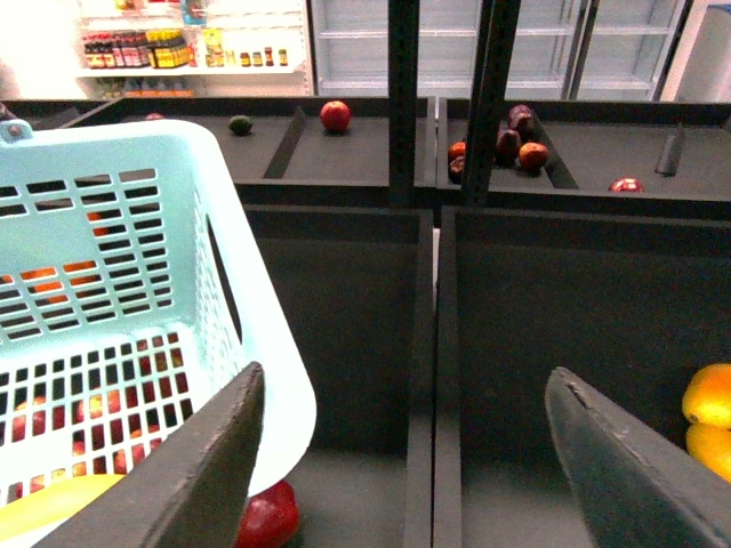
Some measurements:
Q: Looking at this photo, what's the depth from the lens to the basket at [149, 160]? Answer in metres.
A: 0.334 m.
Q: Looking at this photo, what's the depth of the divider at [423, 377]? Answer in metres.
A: 0.575 m.
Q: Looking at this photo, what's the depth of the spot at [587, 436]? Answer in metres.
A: 0.086 m.
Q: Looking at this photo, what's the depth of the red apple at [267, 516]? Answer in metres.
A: 0.436 m.
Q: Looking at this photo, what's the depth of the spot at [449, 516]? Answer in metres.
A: 0.428 m.
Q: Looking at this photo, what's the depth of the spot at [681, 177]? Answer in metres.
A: 1.137 m.
